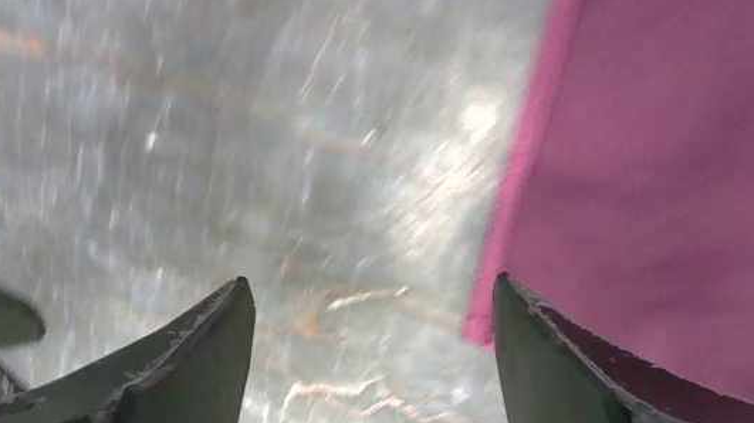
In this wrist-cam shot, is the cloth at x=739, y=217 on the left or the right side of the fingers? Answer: right
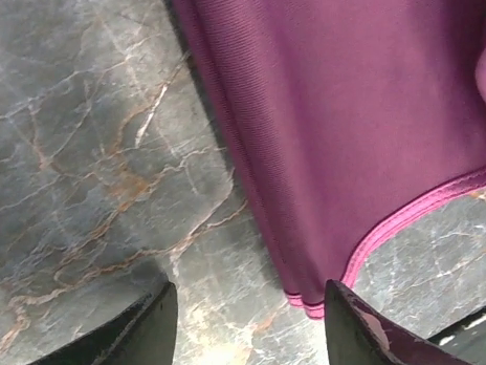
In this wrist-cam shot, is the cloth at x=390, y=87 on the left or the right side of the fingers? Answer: right
